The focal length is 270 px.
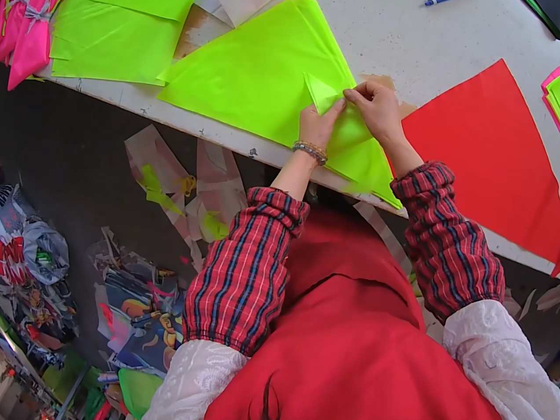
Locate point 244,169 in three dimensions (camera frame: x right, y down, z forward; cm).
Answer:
(-17.3, -19.2, 128.9)

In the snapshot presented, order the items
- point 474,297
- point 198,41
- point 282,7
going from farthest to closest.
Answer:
point 198,41
point 282,7
point 474,297

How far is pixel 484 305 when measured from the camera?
0.227m

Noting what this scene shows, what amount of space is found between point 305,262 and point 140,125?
1245 mm

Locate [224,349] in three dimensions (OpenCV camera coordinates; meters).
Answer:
(-0.056, 0.133, 0.233)

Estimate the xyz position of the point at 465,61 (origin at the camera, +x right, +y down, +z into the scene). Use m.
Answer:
(0.351, -0.286, 0.378)

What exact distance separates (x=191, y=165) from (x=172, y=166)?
115mm

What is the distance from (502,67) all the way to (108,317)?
271.7cm

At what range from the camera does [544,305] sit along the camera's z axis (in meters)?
1.537

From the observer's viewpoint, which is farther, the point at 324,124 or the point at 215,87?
the point at 215,87

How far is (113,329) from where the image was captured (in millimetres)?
1800

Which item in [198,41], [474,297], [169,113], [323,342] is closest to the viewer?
[323,342]

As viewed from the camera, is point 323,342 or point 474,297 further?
point 474,297

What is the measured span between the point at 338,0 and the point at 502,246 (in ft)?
2.285

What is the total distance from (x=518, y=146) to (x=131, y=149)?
1642mm

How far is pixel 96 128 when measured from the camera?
1.316 meters

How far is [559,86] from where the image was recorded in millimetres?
334

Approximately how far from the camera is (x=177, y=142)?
50.78 inches

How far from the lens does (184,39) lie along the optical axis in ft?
1.413

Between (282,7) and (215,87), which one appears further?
(215,87)

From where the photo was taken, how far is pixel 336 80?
42.0 centimetres

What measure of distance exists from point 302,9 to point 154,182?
1.240 metres

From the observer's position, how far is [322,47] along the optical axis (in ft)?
1.346
